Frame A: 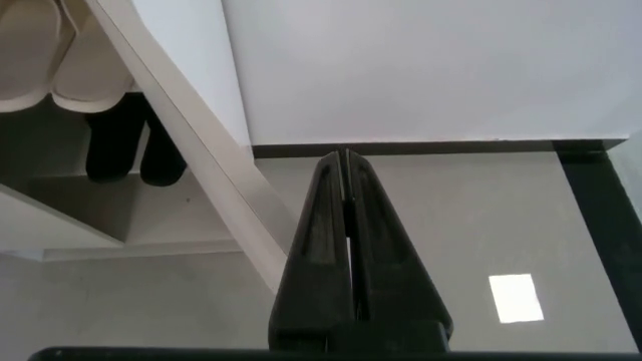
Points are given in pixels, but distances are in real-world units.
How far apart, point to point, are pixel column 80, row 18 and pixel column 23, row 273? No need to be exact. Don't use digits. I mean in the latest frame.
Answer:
seventy-five centimetres
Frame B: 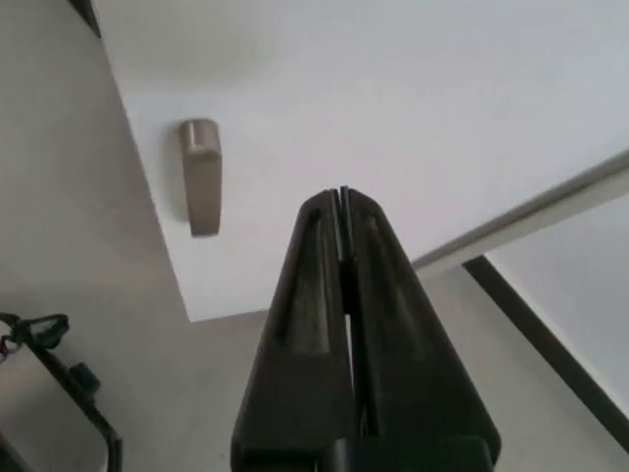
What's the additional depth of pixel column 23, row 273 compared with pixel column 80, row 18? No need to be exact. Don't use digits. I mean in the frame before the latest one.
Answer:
forty-one centimetres
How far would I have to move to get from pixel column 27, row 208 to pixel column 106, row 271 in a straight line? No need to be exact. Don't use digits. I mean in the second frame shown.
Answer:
nineteen centimetres
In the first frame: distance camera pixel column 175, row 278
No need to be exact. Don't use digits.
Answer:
eighty-one centimetres
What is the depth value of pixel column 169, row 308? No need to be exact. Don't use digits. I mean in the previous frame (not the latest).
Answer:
eighty-one centimetres
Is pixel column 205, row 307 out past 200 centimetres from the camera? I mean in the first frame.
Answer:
no
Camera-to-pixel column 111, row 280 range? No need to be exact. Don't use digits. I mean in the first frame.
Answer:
eighty-one centimetres
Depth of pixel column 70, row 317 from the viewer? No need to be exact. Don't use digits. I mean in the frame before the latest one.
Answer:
seventy-nine centimetres
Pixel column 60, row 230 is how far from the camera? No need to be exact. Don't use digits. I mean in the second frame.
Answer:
eighty-four centimetres
